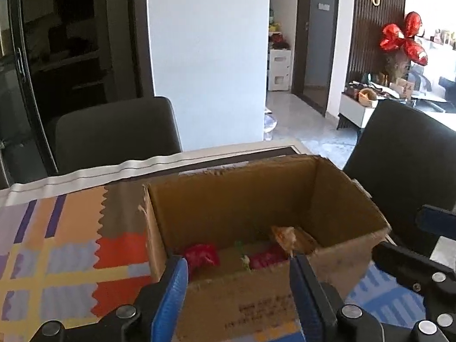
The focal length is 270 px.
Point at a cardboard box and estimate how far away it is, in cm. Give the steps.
Location: (220, 207)
Edge pixels: (252, 163), (285, 322)
Size in the image = √((285 − 252)² + (322 − 163)²) = 162 px
Real size ≈ 19.9 cm
Distance from the camera = focal length × real size / size in the image = 270 × 19.9 / 162 = 33.2 cm
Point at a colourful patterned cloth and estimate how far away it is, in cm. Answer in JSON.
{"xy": [67, 258], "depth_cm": 37.8}
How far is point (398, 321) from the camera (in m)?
0.296
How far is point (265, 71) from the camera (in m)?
1.323
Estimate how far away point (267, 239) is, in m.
0.413
